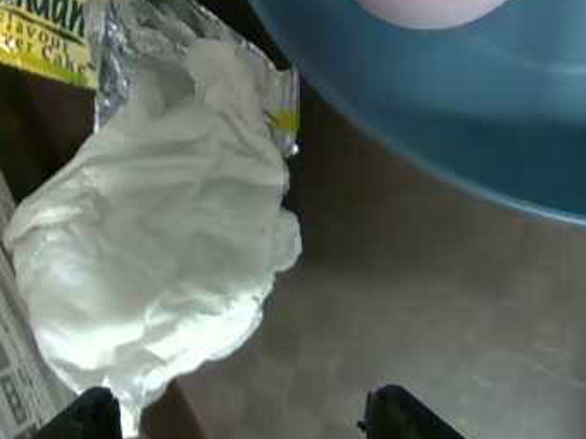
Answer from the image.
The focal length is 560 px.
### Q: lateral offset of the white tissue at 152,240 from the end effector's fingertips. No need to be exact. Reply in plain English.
Laterally, the white tissue at 152,240 lies away from the gripper tips by 2 cm to the left.

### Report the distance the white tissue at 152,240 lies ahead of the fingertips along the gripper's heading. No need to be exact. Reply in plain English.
The gripper's remaining advance to be level with the white tissue at 152,240 is 6 cm.

